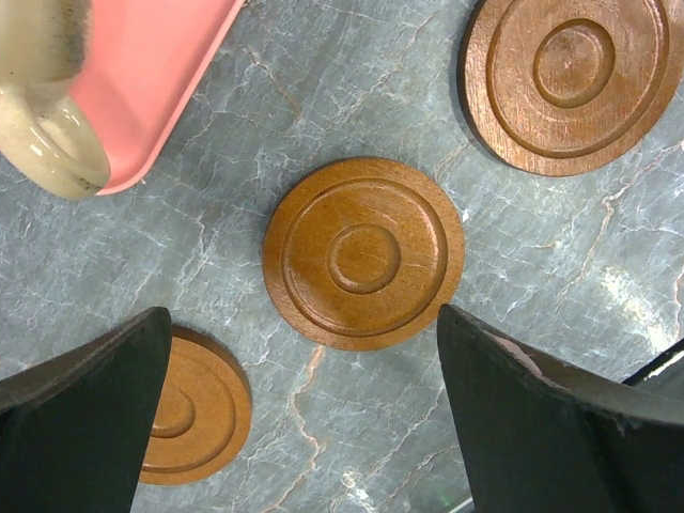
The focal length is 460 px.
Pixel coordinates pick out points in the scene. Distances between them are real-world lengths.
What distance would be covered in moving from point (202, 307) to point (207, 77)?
124 millimetres

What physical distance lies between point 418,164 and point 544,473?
0.19 meters

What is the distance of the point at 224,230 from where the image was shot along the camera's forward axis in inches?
9.73

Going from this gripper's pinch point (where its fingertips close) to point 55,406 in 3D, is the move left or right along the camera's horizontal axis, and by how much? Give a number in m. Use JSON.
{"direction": "left", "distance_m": 0.037}

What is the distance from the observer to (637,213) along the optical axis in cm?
27.2

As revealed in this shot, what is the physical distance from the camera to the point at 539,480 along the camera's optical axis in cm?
8.6

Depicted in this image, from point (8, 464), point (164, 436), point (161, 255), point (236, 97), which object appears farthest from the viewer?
point (164, 436)

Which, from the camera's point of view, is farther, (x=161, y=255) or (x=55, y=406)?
(x=161, y=255)

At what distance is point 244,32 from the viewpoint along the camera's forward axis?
21.8 cm

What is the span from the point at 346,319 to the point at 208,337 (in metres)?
0.08

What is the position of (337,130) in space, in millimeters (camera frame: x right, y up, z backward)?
(-3, 64, -238)

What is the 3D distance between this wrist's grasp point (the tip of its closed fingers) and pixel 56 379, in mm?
77

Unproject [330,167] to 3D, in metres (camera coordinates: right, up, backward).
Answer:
(-0.006, 0.045, -0.233)

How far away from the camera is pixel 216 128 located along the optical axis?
230mm

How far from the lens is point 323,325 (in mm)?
260

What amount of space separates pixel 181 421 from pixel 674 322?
0.31 meters

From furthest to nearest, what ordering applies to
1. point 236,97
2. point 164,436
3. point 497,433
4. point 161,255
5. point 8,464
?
point 164,436
point 161,255
point 236,97
point 497,433
point 8,464

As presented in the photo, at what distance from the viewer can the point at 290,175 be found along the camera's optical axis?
242mm

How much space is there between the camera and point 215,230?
24.6 cm

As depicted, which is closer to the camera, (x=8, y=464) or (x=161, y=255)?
(x=8, y=464)

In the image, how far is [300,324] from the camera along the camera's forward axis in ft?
0.85

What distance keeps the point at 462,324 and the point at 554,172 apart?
6.10 inches

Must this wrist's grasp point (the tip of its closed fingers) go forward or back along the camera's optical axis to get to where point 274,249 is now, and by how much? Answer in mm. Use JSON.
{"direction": "forward", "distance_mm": 94}

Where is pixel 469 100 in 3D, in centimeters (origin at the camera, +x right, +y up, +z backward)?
(6.2, 7.6, -23.0)

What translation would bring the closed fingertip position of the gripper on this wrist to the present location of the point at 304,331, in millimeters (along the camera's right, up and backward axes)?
(-9, -23, -111)

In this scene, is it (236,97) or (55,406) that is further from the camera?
(236,97)

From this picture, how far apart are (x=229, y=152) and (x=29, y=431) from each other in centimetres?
18.4
